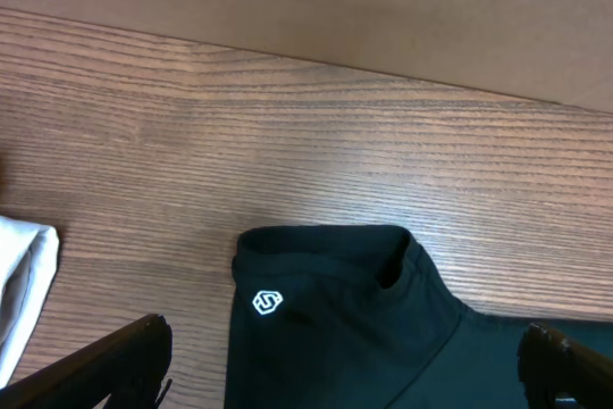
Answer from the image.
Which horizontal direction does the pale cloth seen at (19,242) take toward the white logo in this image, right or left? right
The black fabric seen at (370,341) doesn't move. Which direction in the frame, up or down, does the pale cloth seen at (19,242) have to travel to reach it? down
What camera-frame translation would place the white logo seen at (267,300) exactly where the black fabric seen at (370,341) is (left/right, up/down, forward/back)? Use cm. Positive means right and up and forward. +7.0, -2.9, +0.3
